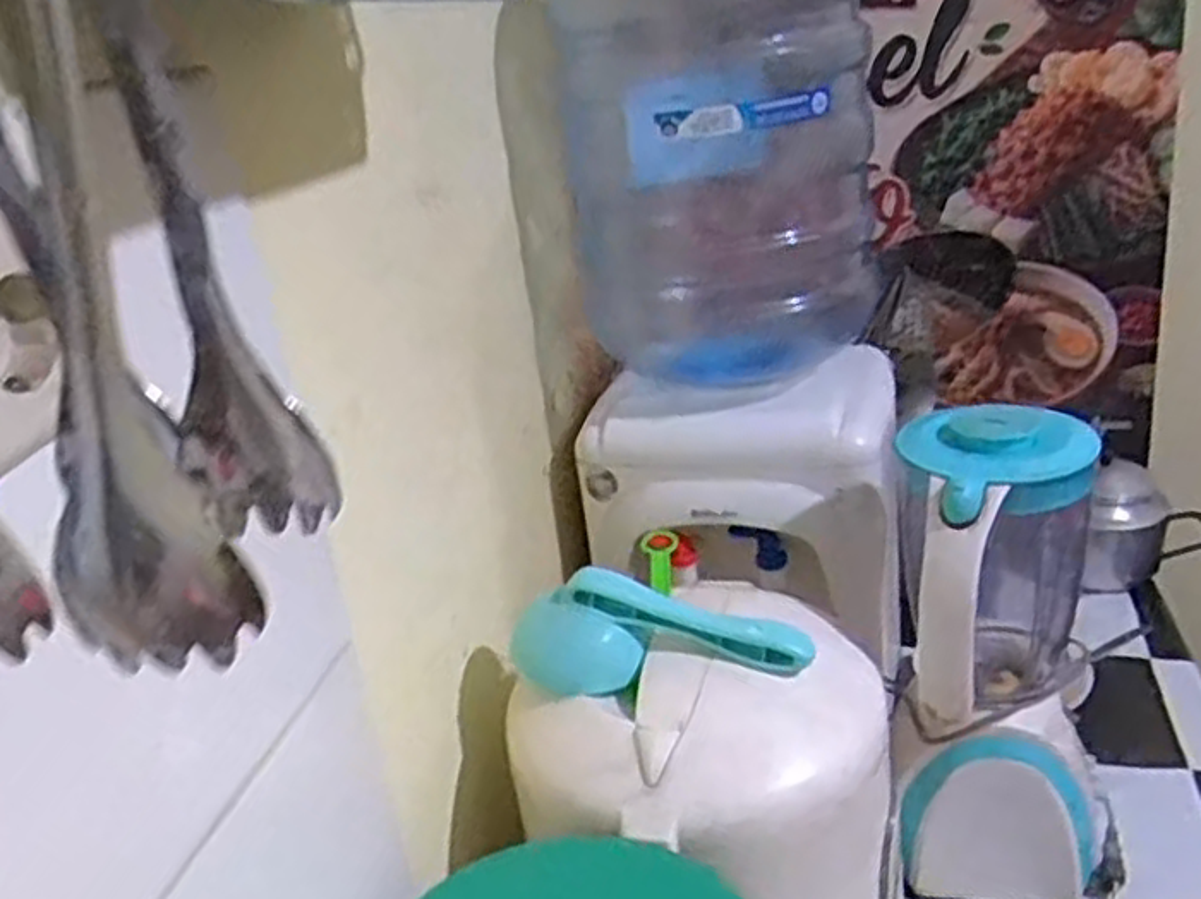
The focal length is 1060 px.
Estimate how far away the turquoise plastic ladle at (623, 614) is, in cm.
70.2
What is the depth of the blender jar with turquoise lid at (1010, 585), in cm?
76.1
